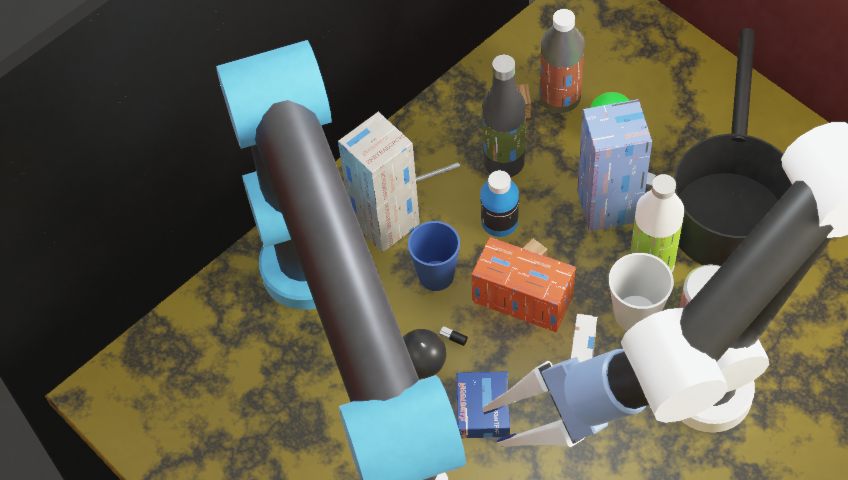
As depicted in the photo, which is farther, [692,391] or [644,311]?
[644,311]

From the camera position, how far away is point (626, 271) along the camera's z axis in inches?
83.46

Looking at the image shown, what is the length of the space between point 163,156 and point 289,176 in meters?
0.58

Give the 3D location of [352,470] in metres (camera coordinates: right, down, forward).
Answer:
(-0.093, 0.300, 2.055)

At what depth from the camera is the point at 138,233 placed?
2.33m

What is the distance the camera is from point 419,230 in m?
2.15

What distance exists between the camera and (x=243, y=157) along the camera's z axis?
240.5 centimetres

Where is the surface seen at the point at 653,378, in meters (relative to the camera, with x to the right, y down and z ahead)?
(0.244, 0.147, 1.675)

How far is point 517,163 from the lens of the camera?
2.26 metres

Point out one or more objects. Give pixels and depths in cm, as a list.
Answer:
- box [523,284]: 209.9 cm
- cup [639,288]: 215.3 cm

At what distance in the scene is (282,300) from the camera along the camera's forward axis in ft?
7.13

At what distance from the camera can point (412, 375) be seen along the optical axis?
1643 mm

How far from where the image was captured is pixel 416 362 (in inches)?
81.52

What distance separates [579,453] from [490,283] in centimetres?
25.4

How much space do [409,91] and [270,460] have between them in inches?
32.15

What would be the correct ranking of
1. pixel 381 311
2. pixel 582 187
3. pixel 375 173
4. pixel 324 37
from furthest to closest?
pixel 324 37
pixel 582 187
pixel 375 173
pixel 381 311

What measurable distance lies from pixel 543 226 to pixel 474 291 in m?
0.16

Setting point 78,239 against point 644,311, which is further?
point 78,239
